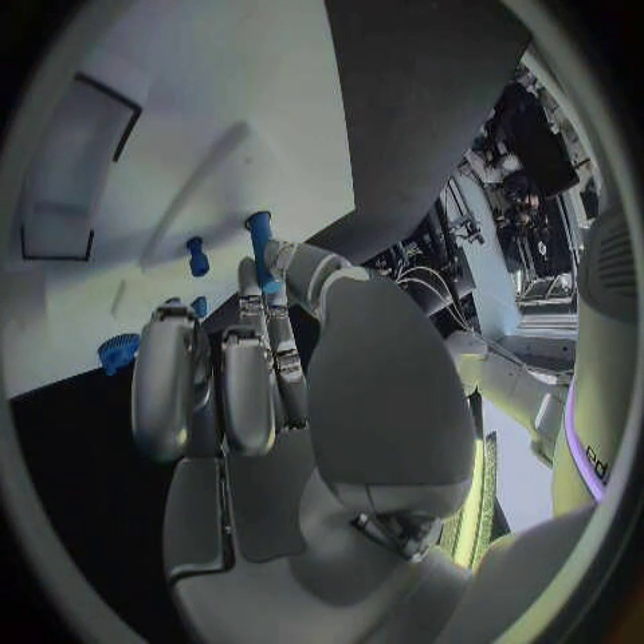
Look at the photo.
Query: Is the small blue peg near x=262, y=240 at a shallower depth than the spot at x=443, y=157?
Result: yes
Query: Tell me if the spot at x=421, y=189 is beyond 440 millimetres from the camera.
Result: no
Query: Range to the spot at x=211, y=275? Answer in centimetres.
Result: 16.0 centimetres from the camera.
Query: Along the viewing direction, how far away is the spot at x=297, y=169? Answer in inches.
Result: 4.2 inches from the camera.
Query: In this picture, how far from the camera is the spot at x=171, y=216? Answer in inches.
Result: It's about 3.0 inches away.
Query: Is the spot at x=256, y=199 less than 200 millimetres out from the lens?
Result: yes
